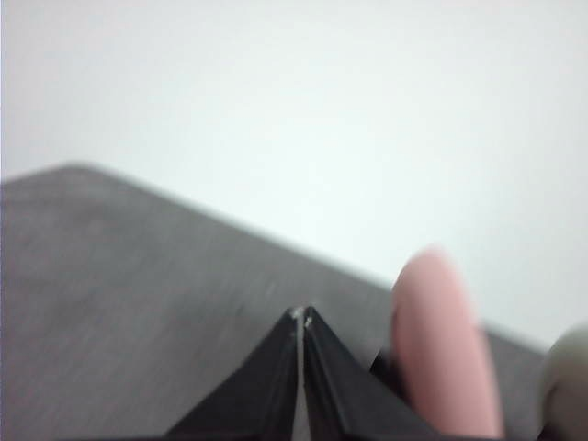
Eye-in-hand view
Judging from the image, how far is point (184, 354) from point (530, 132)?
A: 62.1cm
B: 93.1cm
A
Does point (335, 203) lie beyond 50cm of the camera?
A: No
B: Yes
B
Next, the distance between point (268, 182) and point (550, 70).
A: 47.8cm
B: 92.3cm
A
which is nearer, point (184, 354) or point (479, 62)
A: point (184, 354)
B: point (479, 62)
A
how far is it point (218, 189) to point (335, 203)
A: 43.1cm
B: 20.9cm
B
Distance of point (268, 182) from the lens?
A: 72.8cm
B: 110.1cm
A
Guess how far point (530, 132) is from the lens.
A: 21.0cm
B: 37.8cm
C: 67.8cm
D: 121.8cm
C
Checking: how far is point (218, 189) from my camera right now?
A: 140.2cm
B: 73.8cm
B
